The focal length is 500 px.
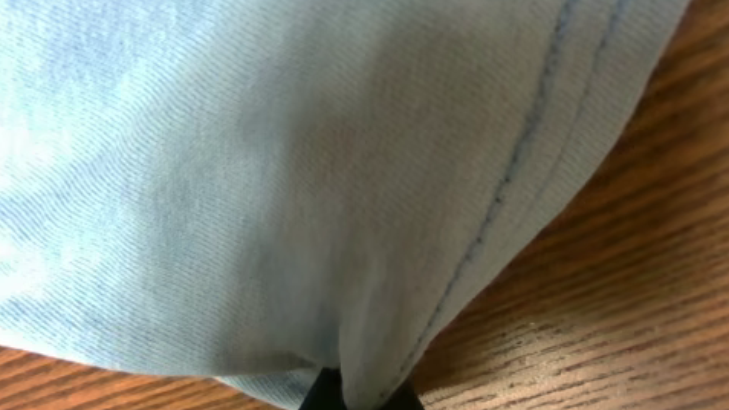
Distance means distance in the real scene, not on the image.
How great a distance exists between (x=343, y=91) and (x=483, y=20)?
0.02 m

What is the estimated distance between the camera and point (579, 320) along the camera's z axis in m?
0.09

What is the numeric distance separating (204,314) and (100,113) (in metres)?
0.04

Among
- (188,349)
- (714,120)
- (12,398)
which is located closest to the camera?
(714,120)

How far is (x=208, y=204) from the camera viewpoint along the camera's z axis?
3.50 inches

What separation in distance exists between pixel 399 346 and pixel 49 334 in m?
0.07

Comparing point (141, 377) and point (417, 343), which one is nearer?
point (417, 343)

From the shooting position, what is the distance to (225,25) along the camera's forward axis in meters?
0.08

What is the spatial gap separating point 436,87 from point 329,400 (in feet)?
0.17

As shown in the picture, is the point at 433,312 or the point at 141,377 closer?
the point at 433,312

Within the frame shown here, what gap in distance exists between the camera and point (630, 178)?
0.262ft

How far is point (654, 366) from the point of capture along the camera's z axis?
0.293ft

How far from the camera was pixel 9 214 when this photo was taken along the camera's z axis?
0.312 ft

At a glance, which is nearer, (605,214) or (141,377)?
(605,214)

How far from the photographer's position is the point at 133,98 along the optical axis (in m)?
0.09

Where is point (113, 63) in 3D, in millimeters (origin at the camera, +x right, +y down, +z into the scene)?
(-43, -24, 84)

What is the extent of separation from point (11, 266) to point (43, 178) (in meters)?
0.02

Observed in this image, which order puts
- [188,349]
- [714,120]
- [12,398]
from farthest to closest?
1. [12,398]
2. [188,349]
3. [714,120]

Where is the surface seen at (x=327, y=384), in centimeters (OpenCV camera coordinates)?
(-0.6, 2.9, 8.0)

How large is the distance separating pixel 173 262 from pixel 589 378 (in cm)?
8.1

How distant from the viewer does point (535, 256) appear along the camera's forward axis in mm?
87

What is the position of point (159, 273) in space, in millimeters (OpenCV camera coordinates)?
(-39, 13, 95)

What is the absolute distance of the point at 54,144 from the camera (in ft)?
0.30
